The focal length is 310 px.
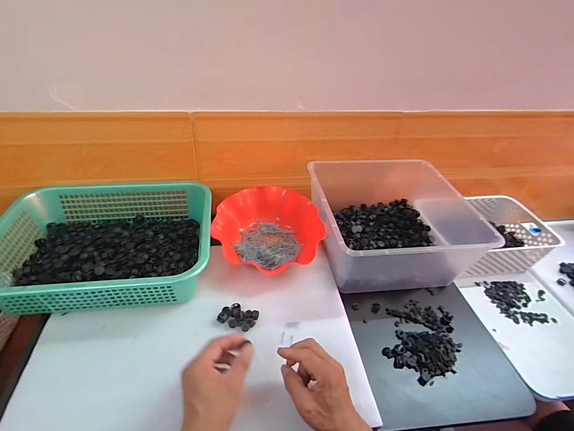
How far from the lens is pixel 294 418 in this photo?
16.50 inches

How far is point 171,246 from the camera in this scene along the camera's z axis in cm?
61.8

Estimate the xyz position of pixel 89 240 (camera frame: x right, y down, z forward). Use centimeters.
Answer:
(-41.7, 5.3, 63.1)

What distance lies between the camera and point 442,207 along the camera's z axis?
2.454ft

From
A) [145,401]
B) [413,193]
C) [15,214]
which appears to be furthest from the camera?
[413,193]

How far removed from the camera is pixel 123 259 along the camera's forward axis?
0.565m

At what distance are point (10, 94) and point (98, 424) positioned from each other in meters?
0.606

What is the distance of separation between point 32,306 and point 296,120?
23.64 inches

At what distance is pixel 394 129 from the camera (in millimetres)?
746

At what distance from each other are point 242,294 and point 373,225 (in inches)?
14.64

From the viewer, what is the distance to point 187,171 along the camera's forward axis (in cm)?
68.7

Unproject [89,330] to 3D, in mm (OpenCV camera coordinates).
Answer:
(-334, 194, 496)

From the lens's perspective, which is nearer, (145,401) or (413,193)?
(145,401)

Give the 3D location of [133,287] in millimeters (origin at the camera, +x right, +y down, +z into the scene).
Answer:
(-252, 117, 489)

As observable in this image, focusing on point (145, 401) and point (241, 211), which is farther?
point (241, 211)

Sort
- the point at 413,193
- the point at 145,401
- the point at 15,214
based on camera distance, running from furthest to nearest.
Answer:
the point at 413,193
the point at 15,214
the point at 145,401

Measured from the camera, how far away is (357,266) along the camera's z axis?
1.854ft

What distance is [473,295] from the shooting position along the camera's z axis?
0.789 meters

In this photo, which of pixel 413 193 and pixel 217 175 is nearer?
pixel 217 175

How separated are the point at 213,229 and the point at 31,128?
1.365 ft

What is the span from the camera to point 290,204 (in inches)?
28.12

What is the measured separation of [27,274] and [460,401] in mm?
772

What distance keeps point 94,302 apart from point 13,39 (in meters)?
0.489
